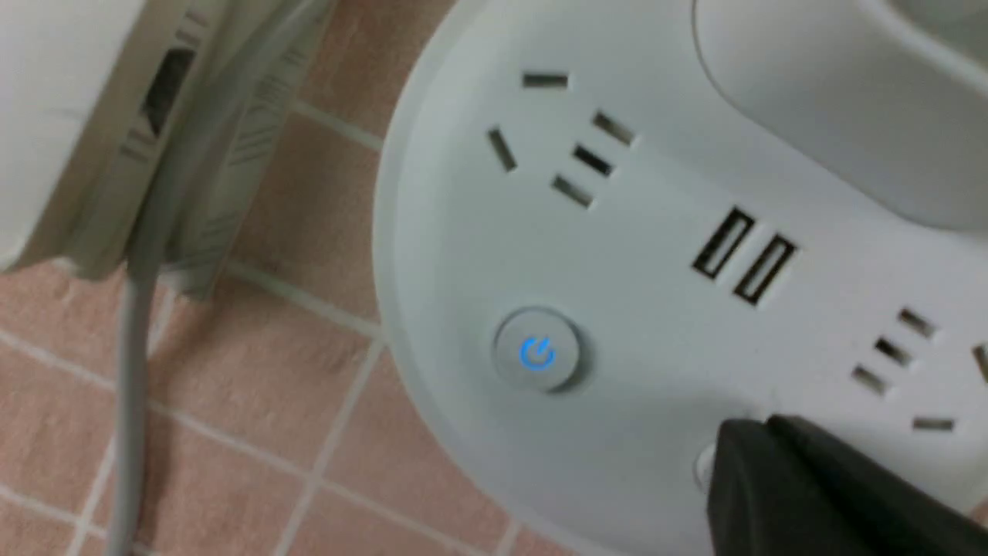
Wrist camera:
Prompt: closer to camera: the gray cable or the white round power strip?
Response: The white round power strip.

